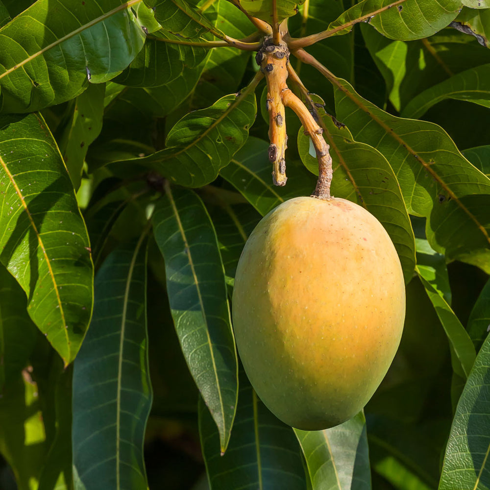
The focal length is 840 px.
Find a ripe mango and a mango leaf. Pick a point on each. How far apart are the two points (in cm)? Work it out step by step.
Ripe mango: pixel (317, 310), depth: about 38.3 cm
Mango leaf: pixel (199, 302), depth: about 51.1 cm
Difference in the image plane: about 6.1 cm
Depth difference = 51.1 - 38.3 = 12.8 cm
Distance = sqrt(difference in the image plane^2 + depth difference^2) = sqrt(6.1^2 + 12.8^2) = 14.2 cm
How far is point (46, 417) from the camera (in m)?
0.68
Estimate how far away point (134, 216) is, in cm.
62.8
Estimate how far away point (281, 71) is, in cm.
42.3
